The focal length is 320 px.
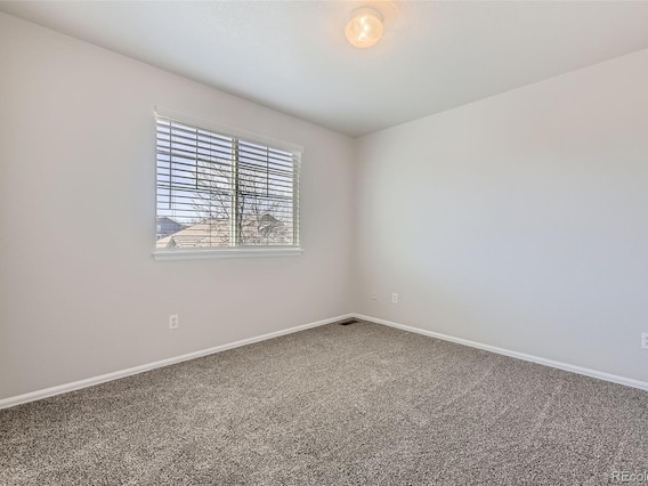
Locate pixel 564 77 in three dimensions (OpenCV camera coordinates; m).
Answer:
(1.96, -1.36, 2.66)

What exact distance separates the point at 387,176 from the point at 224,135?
6.46ft

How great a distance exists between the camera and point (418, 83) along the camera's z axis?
2.82m

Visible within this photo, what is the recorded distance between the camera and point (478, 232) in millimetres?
3206

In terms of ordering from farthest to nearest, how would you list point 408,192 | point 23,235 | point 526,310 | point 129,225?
point 408,192 > point 526,310 > point 129,225 > point 23,235

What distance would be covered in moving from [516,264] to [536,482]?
1944 millimetres

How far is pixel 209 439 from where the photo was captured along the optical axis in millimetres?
1690

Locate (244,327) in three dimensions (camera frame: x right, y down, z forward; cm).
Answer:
(-79, 85, 321)

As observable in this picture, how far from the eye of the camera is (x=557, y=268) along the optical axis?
273 cm

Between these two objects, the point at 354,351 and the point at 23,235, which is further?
the point at 354,351

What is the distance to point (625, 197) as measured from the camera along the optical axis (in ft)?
7.93

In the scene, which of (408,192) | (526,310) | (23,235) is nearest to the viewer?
(23,235)

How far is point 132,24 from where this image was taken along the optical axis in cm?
209

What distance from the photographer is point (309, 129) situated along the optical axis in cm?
380

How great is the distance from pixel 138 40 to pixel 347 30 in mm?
1481

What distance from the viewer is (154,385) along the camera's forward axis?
2.31m

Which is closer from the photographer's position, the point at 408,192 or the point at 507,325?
the point at 507,325

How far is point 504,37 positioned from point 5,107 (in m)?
3.24

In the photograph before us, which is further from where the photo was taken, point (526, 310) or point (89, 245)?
point (526, 310)

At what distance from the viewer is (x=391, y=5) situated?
1871 mm

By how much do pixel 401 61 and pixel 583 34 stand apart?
1.18 metres

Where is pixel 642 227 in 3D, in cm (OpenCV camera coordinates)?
(230, -11, 235)

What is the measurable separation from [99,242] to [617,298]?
3.87 m
